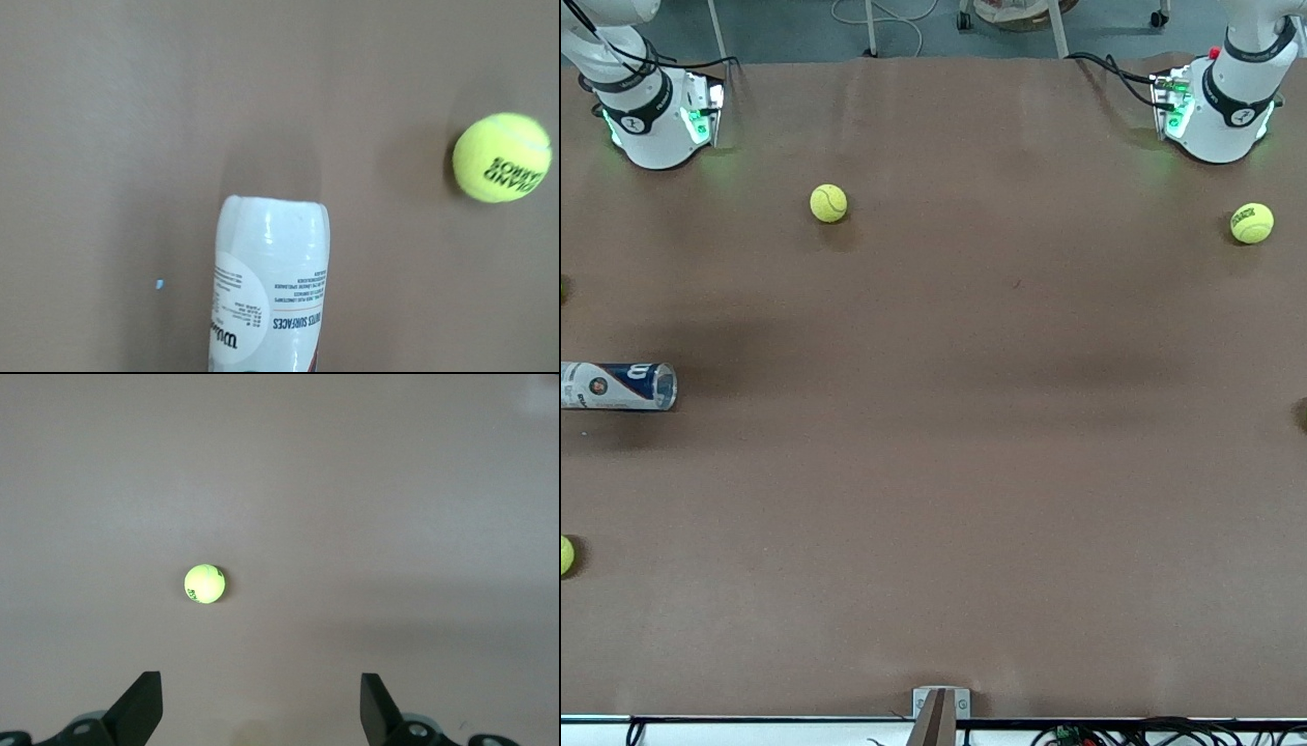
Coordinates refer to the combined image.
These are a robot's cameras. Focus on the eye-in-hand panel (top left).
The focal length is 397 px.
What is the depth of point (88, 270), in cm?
26.6
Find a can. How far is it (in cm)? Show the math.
Position in the image: (265, 341)
Endpoints: (209, 339), (317, 347)
Span in pixels = √((317 - 209)² + (347 - 339)²) = 108 px
Actual span ≈ 6.9 cm
Depth = focal length × actual span / span in pixels = 397 × 6.9 / 108 = 25.4 cm
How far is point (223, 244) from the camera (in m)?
0.241
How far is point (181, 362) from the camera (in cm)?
29.2
